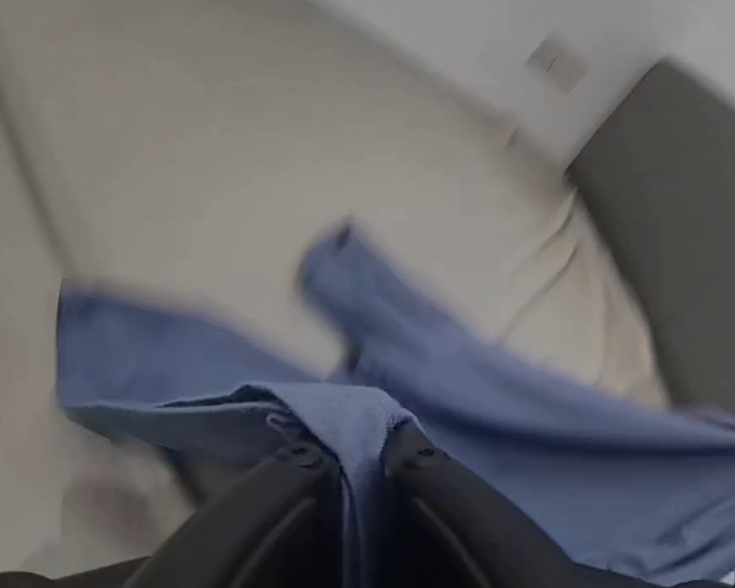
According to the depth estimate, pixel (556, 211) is 119.7 cm from the camera.
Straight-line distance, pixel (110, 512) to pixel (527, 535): 30.4 cm.
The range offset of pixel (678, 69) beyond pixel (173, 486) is 79.6 cm.
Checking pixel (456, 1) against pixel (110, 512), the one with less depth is pixel (110, 512).
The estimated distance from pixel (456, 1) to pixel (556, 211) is 65.7 cm.
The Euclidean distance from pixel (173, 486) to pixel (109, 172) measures 32.2 cm.
